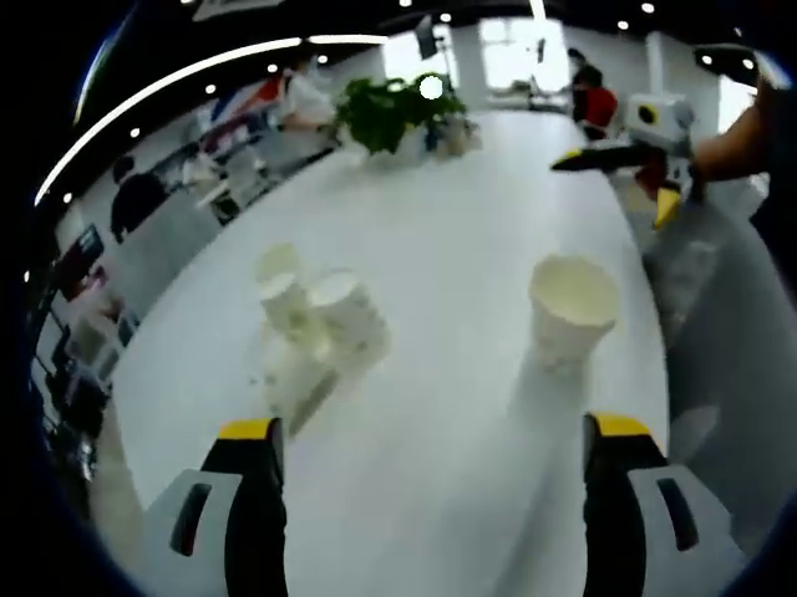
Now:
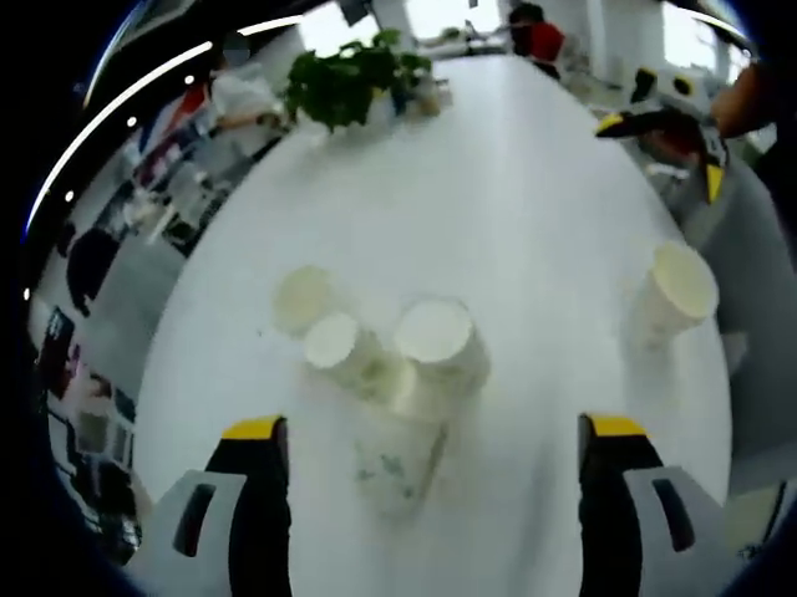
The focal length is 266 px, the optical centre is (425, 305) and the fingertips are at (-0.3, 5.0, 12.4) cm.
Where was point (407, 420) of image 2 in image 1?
[310, 360]
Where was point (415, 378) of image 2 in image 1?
[329, 339]
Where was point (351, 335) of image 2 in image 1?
[287, 283]
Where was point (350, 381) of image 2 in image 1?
[280, 322]
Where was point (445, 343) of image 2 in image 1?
[332, 297]
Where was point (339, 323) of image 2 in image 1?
[285, 276]
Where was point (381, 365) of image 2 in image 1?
[304, 318]
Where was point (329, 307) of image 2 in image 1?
[286, 267]
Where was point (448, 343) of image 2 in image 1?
[334, 298]
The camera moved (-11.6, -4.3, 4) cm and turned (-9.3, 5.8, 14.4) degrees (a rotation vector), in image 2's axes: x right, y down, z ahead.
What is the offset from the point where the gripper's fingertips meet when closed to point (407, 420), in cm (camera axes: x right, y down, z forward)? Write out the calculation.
In image 1: (310, 360)
Lens distortion: too large to triangulate
Depth by eye ~ 19.0 cm
Right of the camera ~ -1.4 cm
Down from the camera ~ 8.8 cm
From the fingertips = (right, down, depth) - fingertips = (-1.4, 8.8, 19.0) - (-0.3, 5.0, 12.4) = (-1.1, 3.8, 6.6) cm
Between the fingers? no
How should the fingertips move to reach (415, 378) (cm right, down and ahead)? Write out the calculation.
In image 1: (329, 339)
Lens distortion: small
With the camera's turn undone = (329, 339) rotated by (9.3, -5.8, -14.4) degrees = (306, 323)
Shift in x = 306 - 415 = -109 px
Pixels from centre = 306 - 425 = -119 px
Depth = (focal length * move right - pixels from centre * move ahead) / shift = (266 * (-11.6) - (-119) * 4) / (-109) = (-3085.6 - (-476)) / (-109) = -2609.6 / (-109) = 23.9 cm
Right of the camera = (x - centre x) * depth / focal length = (415 - 425) * 23.9 / 266 = -0.9 cm
Down from the camera = (y - centre y) * depth / focal length = (378 - 305) * 23.9 / 266 = 6.6 cm
From the fingertips = (right, down, depth) - fingertips = (-0.9, 6.6, 23.9) - (-0.3, 5.0, 12.4) = (-0.6, 1.6, 11.5) cm
Between the fingers? no
